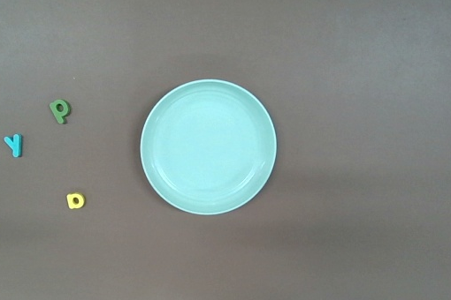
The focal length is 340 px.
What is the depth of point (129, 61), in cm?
48.6
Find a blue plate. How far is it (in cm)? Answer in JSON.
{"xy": [209, 146], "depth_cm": 51.7}
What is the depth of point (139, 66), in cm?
48.8
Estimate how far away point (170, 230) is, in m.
0.562
